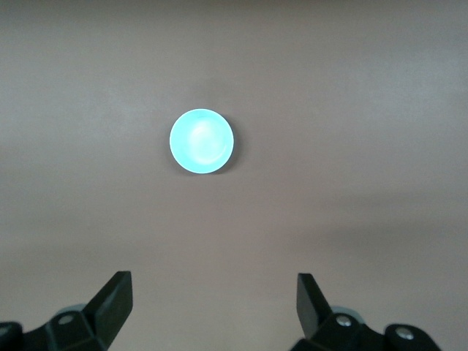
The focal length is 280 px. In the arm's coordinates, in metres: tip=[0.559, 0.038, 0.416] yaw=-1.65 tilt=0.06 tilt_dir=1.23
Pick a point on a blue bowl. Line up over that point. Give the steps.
Blue bowl: pixel (202, 138)
Where the gripper would land: (239, 185)
Gap right in the picture ≈ -0.074 m
Gap up in the picture ≈ 0.095 m
Picture right, in the arm's axes = (cos(yaw), sin(yaw)) = (cos(-1.65), sin(-1.65)) = (-0.079, -0.997)
Picture up, in the arm's axes = (-sin(yaw), cos(yaw)) = (0.997, -0.079)
Move = gap right × picture right + gap up × picture up = -0.074 × (-0.079, -0.997) + 0.095 × (0.997, -0.079) = (0.101, 0.066) m
Goal = tip + move = (0.559, 0.038) + (0.101, 0.066) = (0.660, 0.104) m
Distance to move = √(0.101² + 0.066²) = 0.121 m
Lined up before moving (within 0.02 m)? 0.121 ≥ 0.02, so no
